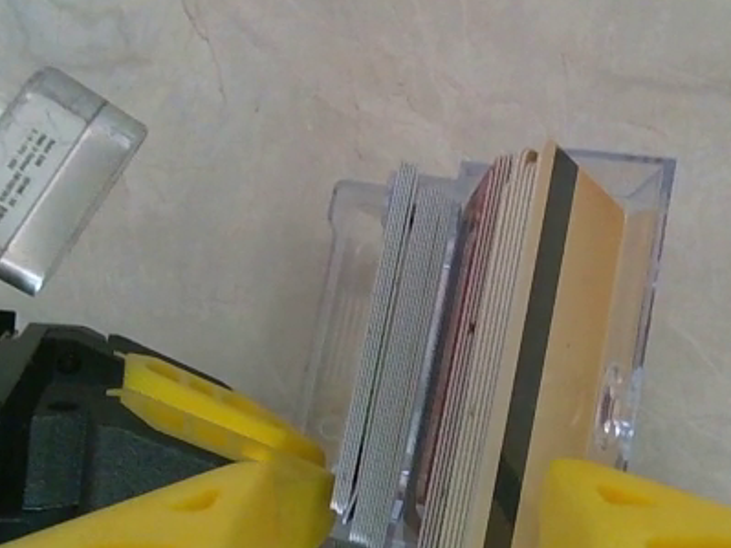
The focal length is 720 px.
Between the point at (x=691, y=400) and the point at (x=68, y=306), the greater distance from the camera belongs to the point at (x=68, y=306).
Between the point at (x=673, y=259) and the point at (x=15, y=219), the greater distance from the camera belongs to the point at (x=673, y=259).
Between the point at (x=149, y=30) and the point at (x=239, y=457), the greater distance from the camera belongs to the point at (x=149, y=30).
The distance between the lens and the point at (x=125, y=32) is 12.0 inches.
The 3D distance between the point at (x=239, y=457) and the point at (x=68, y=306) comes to 6.2 inches.
